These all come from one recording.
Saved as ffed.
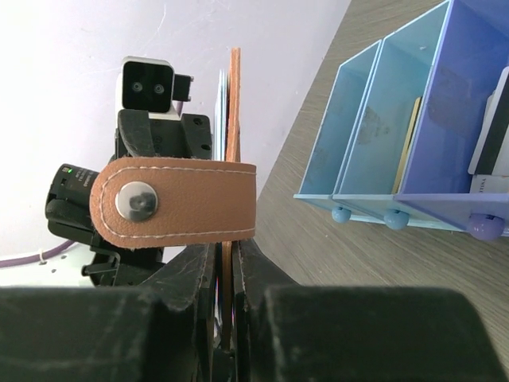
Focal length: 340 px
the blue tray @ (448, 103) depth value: 263 mm.
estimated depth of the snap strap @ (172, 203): 79 mm.
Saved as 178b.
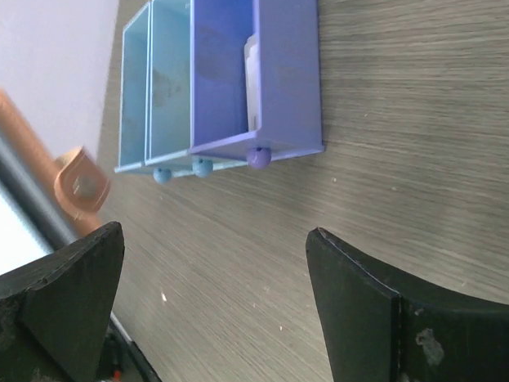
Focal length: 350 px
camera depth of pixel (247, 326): 324 mm.
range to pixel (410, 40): 234 mm.
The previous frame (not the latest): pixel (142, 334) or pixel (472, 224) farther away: Pixel (472, 224).
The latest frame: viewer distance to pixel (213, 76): 292 mm.
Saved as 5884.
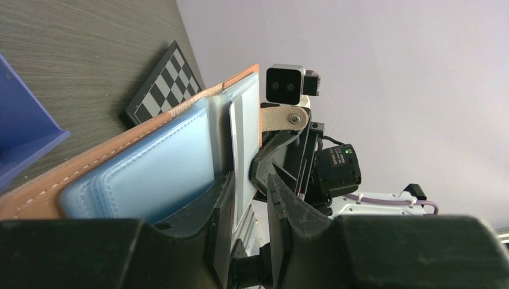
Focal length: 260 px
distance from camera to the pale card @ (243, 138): 157 mm.
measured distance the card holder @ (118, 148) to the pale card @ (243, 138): 82 mm.
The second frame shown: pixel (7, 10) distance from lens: 549 mm.
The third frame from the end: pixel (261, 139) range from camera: 729 mm.
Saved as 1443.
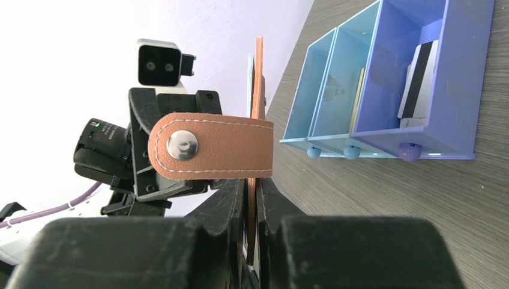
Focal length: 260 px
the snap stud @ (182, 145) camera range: 81 mm.
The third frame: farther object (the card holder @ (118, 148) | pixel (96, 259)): The card holder @ (118, 148).
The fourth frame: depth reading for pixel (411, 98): 274 mm.
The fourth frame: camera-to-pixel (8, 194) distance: 639 mm.
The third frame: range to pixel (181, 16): 768 mm.
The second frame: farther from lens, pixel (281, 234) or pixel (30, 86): Pixel (30, 86).
